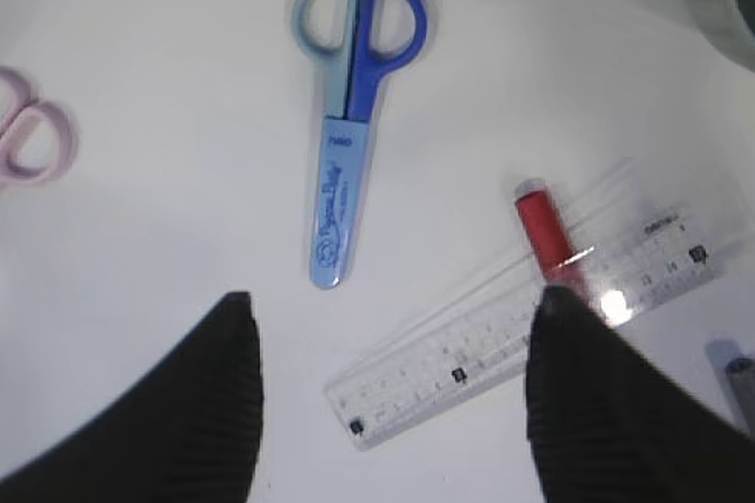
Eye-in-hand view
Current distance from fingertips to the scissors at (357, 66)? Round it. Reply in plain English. About 0.18 m.
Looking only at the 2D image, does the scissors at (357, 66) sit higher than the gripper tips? Yes.
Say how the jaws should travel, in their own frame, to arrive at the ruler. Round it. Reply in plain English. You'd move 0.02 m right, 0.13 m down and 0.14 m forward.
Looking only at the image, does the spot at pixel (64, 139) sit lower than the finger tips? No.
